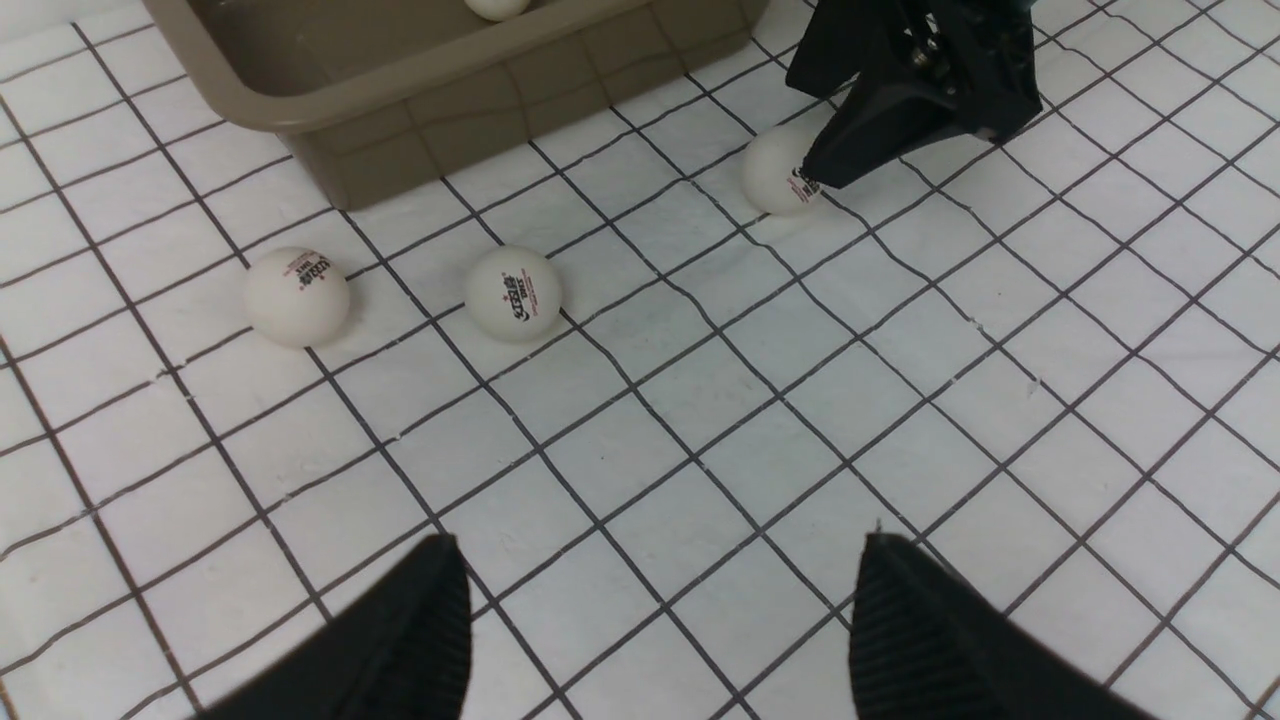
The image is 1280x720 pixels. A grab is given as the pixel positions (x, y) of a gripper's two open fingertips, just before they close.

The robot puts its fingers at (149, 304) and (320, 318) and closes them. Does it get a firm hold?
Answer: No

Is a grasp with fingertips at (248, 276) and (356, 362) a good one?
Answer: Yes

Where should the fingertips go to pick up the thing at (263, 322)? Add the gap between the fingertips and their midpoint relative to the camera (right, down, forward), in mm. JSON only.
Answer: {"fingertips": [[212, 316], [393, 314]], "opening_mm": 72, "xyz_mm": [-140, -24, 374]}

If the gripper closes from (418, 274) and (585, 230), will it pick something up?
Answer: No

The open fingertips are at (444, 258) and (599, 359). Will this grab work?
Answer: Yes

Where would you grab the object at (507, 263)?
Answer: [[441, 316], [586, 308]]

